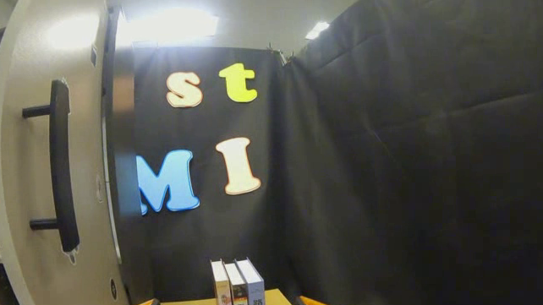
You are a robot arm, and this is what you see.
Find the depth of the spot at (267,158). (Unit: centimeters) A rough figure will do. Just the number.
125
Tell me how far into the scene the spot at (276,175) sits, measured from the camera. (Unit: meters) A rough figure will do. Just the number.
1.23
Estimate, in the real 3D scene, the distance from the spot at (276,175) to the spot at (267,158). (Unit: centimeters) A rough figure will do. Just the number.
10
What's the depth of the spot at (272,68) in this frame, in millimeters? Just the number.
1477
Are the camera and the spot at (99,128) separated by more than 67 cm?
no
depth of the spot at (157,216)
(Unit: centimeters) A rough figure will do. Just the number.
102
